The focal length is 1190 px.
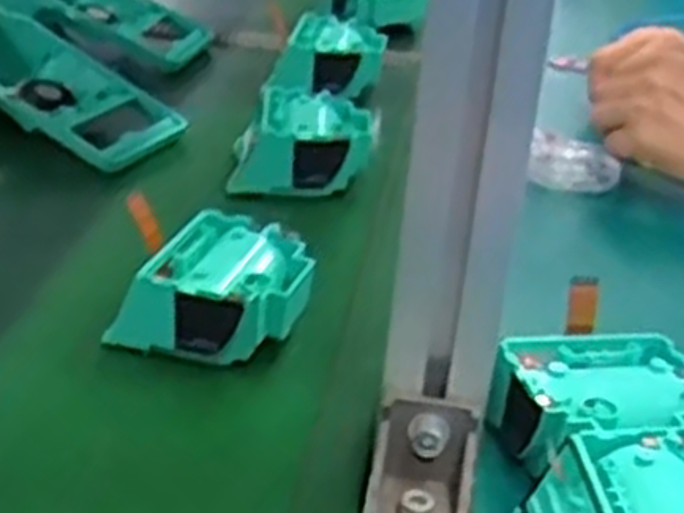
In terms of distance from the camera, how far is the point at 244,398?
1.670ft

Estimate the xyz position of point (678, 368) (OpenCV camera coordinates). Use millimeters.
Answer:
(133, 44, 465)

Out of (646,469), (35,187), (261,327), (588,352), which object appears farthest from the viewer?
(35,187)

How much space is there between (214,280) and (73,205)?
0.600ft

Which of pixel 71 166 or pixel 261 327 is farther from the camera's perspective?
pixel 71 166

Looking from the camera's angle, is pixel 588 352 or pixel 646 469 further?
pixel 588 352

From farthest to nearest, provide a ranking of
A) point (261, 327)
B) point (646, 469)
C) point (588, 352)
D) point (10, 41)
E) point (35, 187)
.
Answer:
1. point (10, 41)
2. point (35, 187)
3. point (261, 327)
4. point (588, 352)
5. point (646, 469)

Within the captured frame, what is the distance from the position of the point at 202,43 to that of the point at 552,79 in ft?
0.898

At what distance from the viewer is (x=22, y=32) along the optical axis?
789mm

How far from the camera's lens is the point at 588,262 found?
0.652m

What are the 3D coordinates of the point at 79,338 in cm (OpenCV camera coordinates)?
(-11.6, 3.7, 52.9)

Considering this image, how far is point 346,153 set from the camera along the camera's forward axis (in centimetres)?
67.9

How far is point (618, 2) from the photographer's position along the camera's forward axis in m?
1.231

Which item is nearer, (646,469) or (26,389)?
(646,469)

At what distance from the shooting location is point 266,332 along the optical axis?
520mm

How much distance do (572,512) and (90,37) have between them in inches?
22.31

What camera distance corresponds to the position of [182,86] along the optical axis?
2.857 ft

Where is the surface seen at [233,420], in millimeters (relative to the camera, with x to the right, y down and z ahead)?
(-46, 69, 497)

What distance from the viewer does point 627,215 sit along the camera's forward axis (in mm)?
702

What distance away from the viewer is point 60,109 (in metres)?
0.736

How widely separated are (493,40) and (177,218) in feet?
1.184

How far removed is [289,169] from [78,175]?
0.130m
